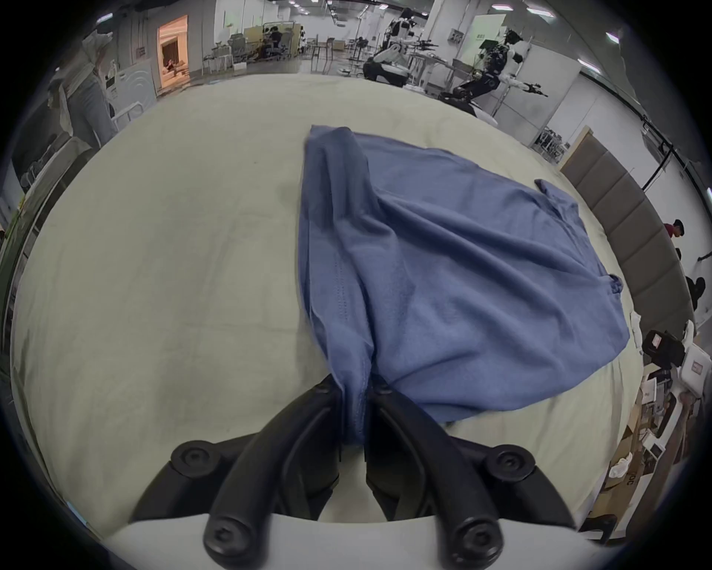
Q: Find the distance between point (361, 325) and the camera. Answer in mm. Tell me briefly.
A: Estimated at 116 mm.
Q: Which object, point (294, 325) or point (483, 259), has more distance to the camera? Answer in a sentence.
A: I'd go with point (483, 259).
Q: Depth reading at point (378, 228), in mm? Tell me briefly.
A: Roughly 139 mm from the viewpoint.
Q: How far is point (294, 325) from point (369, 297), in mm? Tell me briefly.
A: Best guess: 46 mm.
